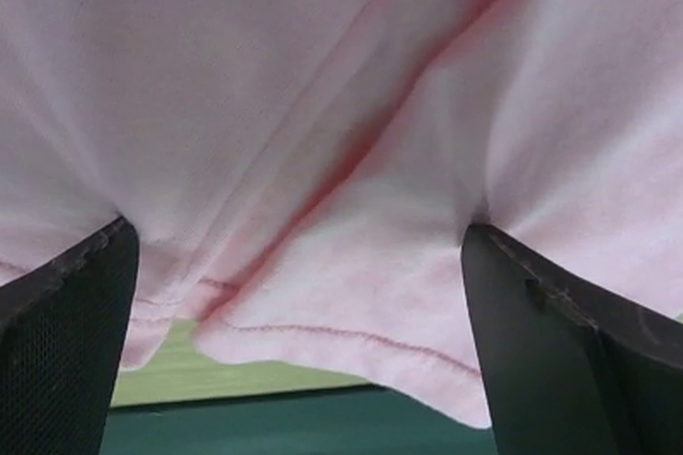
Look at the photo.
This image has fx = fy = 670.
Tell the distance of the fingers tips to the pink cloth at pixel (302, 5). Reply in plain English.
Measured at the fingertips, my distance to the pink cloth at pixel (302, 5) is 60 millimetres.
